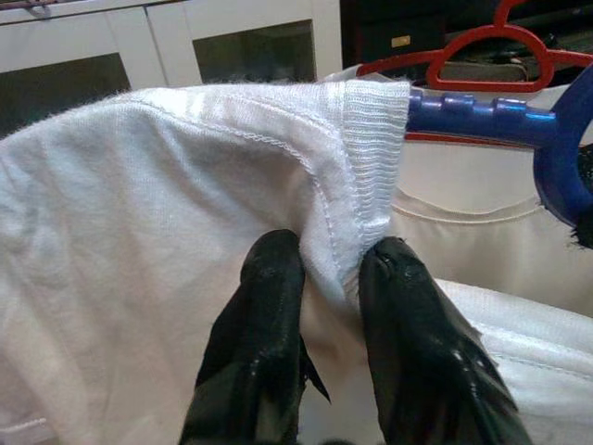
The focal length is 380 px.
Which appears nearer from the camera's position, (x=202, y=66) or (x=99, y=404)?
(x=99, y=404)

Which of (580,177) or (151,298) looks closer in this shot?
(580,177)

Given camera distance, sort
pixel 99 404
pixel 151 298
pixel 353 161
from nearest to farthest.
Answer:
pixel 353 161, pixel 151 298, pixel 99 404

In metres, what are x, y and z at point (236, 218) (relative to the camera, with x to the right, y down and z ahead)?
(-0.017, -0.002, 0.105)

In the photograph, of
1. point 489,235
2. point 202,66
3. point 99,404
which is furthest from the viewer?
point 202,66

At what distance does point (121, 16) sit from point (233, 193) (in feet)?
2.20

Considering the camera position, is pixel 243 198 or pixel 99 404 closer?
pixel 243 198

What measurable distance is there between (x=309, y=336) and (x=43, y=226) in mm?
88

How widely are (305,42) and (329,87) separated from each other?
78.5 centimetres

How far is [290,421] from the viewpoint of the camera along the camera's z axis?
67 millimetres

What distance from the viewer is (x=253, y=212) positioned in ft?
0.34

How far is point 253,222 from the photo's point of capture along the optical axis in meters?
0.10

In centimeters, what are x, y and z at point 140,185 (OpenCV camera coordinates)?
(-4.2, -1.0, 10.0)

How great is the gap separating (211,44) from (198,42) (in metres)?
0.03

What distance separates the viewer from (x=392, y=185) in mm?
84

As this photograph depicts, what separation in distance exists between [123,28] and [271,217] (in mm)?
677

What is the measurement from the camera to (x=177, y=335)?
0.13 meters

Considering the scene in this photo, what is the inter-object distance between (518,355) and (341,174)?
0.06m

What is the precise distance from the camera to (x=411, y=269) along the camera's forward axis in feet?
0.25

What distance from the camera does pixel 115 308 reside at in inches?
5.24

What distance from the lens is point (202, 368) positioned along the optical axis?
6.5cm

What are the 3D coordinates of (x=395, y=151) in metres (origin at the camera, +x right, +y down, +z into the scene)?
(0.021, -0.016, 0.081)

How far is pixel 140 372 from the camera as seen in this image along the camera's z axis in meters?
0.15
